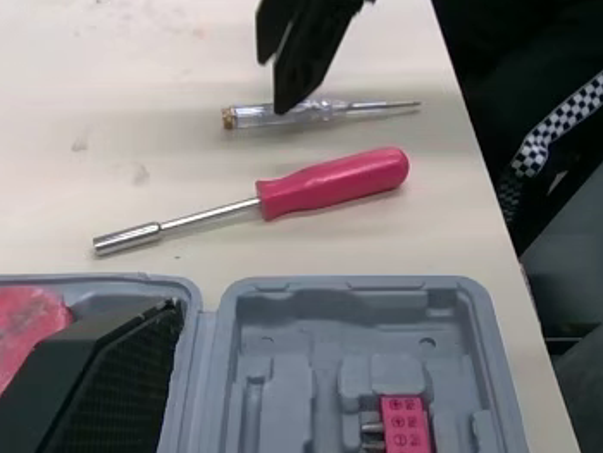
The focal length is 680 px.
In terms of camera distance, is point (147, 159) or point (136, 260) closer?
point (136, 260)

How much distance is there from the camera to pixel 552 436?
26.2 cm

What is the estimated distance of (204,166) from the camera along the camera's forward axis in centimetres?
40.9

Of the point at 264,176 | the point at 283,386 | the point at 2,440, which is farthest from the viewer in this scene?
the point at 264,176

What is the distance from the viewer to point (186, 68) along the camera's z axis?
19.70 inches

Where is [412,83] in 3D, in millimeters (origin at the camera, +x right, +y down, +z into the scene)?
(76, -98, 469)

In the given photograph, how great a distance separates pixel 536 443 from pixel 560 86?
71.5 cm

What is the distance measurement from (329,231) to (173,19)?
28.9cm

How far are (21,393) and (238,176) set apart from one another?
33.4 cm

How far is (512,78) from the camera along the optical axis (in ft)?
2.98

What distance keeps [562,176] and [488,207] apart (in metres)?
0.68

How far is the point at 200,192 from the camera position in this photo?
39.2 centimetres

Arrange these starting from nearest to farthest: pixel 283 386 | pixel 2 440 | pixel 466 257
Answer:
pixel 2 440, pixel 283 386, pixel 466 257

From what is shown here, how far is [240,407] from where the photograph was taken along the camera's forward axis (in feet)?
0.84

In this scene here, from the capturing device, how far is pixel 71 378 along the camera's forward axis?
2.80 inches

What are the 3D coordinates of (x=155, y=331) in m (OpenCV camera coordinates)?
(-0.019, 0.014, 0.093)

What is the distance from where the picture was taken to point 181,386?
26.6 centimetres

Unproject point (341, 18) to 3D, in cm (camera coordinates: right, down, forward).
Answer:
(2.3, -11.7, 38.8)

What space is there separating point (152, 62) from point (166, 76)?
0.03m

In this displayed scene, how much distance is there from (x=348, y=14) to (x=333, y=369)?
0.687ft

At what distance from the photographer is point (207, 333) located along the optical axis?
28.9cm

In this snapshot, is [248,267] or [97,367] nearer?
[97,367]

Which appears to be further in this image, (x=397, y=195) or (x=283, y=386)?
(x=397, y=195)
